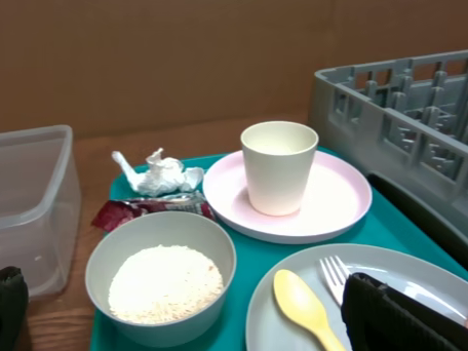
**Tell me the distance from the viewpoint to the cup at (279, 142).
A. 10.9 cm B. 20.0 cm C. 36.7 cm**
C

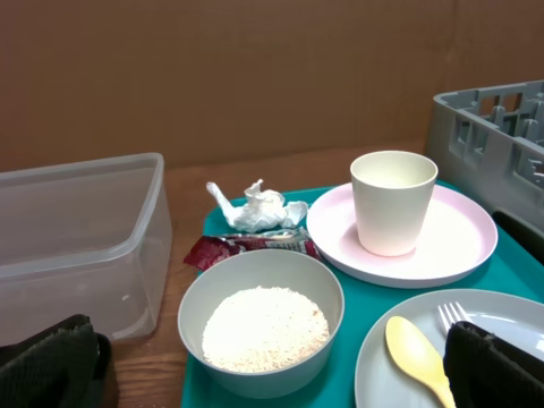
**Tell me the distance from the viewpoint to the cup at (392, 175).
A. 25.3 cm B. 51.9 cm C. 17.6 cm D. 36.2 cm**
D

